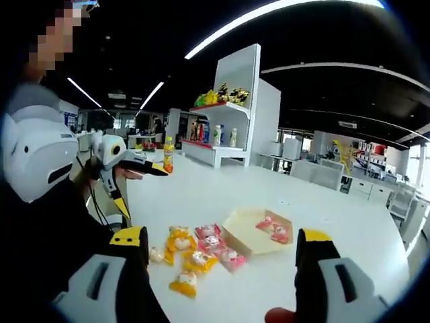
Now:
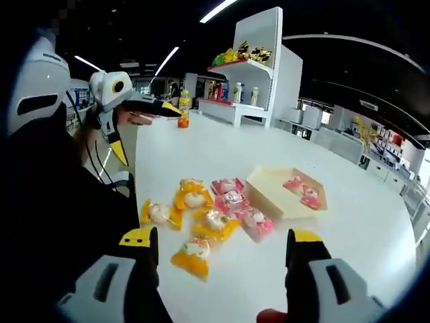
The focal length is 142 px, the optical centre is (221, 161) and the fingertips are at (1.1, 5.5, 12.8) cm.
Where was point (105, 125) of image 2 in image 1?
[107, 182]
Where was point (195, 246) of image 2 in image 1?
[185, 276]
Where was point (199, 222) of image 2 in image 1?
[187, 260]
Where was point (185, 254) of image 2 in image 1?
[178, 282]
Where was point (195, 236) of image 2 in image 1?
[185, 270]
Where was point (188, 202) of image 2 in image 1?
[177, 245]
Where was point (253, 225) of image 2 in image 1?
[228, 261]
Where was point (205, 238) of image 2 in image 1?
[192, 271]
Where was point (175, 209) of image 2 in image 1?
[167, 251]
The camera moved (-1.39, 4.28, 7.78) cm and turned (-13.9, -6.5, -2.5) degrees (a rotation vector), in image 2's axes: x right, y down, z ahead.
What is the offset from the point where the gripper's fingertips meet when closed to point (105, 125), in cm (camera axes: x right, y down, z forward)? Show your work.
Same point in image 1: (107, 182)
Lens distortion: large, but it has little effect on this depth
Corrected for the turn = (107, 182) rotated by (13.9, 6.5, 2.5) degrees = (132, 143)
Disparity in x = 132 - 105 = 27 px
Pixels from centre = 132 - 221 = -89 px
Depth = (focal length * move right - pixels from centre * move ahead) / disparity = (142 * (-1.39) - (-89) * 7.78) / 27 = (-197.38 - (-692.42)) / 27 = 495.04 / 27 = 18.3 cm
Right of the camera ≈ -20.5 cm
Down from the camera ≈ -6.5 cm
Offset = (right, down, depth) - fingertips = (-20.5, -6.5, 18.3) - (1.1, 5.5, 12.8) = (-21.6, -12.0, 5.5) cm
Would closing now pinch that exact spot? no
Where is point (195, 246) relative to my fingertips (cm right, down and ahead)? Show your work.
Same point in image 1: (185, 276)
Lens distortion: too large to triangulate
Depth ≈ 15.5 cm
Right of the camera ≈ -3.3 cm
Down from the camera ≈ 10.8 cm
Offset = (right, down, depth) - fingertips = (-3.3, 10.8, 15.5) - (1.1, 5.5, 12.8) = (-4.4, 5.3, 2.7) cm
Would closing now pinch that exact spot? no
